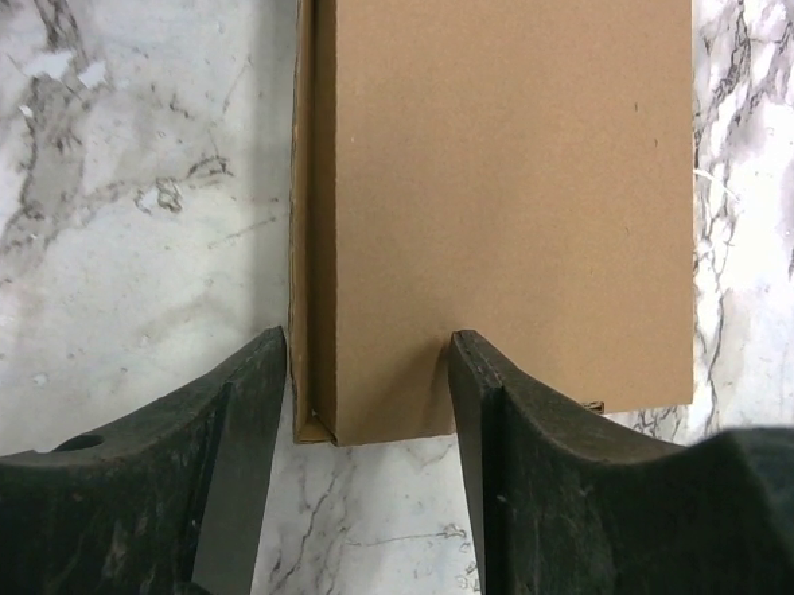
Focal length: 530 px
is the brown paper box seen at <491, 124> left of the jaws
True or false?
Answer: False
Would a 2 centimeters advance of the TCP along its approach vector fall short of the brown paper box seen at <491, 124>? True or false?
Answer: True
